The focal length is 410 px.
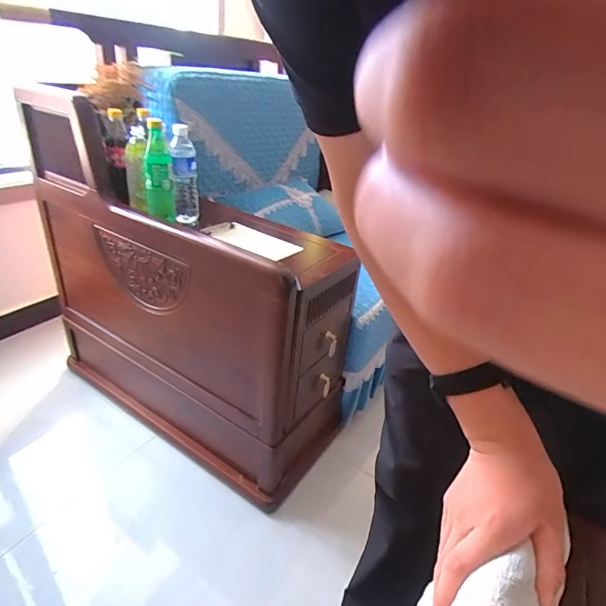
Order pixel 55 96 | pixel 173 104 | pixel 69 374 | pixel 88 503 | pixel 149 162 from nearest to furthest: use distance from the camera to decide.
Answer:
pixel 149 162 < pixel 55 96 < pixel 173 104 < pixel 69 374 < pixel 88 503

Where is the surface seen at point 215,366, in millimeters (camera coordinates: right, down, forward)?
(-212, 155, 1005)

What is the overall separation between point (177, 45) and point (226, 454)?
1.26m

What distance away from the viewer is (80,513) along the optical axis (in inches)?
81.08

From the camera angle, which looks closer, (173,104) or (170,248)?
(170,248)

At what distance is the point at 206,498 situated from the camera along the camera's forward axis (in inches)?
47.82

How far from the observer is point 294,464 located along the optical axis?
1.13 m

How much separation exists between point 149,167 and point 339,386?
760mm

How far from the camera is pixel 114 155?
0.99m

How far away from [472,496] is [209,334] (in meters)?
0.74

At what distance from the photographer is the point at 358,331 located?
3.729ft

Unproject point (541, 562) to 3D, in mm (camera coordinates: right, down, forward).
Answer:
(184, 200, 320)

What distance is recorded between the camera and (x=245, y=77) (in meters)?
1.38

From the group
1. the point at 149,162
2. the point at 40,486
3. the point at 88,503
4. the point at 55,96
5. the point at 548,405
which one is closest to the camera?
the point at 548,405

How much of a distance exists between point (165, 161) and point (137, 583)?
7.452ft

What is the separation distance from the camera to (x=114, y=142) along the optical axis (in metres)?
0.99

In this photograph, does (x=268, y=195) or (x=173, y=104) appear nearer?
(x=173, y=104)

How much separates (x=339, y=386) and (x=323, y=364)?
0.18 metres

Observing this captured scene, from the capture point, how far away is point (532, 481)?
344 millimetres

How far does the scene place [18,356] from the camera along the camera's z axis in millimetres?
1631

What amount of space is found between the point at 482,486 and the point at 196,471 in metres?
1.06

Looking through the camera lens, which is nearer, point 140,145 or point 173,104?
point 140,145

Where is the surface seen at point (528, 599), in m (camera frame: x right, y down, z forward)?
(0.165, 0.217, 0.303)
